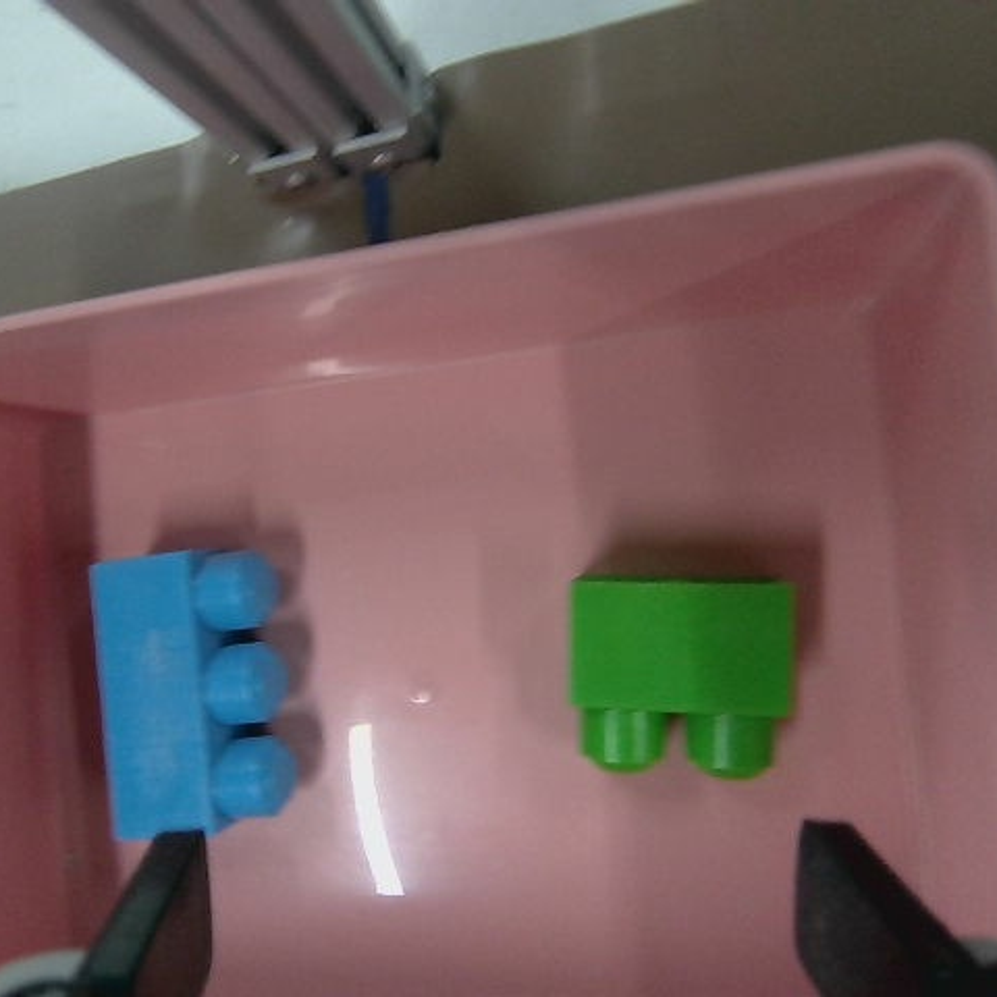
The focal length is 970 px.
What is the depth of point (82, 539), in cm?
37.0
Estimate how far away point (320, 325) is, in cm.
28.1
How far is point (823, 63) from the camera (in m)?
0.305
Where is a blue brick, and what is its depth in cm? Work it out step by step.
Location: (179, 686)
Opposite edges: (180, 554), (207, 831)
Size in pixels = sqrt((207 - 180)**2 + (831 - 554)**2) = 278 px
Real size ~ 9.1 cm
Depth = focal length * real size / size in pixels = 970 * 9.1 / 278 = 31.8 cm
